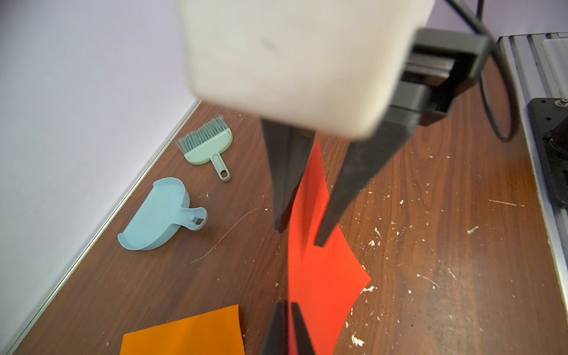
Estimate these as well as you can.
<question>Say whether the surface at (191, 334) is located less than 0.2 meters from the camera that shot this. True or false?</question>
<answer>false</answer>
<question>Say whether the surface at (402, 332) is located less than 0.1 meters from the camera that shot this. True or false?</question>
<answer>false</answer>
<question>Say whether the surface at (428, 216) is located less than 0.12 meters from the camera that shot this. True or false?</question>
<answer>false</answer>
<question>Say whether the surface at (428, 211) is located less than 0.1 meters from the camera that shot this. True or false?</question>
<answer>false</answer>
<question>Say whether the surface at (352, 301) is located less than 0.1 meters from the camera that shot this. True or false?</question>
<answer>false</answer>
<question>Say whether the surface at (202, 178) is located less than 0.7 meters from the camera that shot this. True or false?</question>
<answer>true</answer>
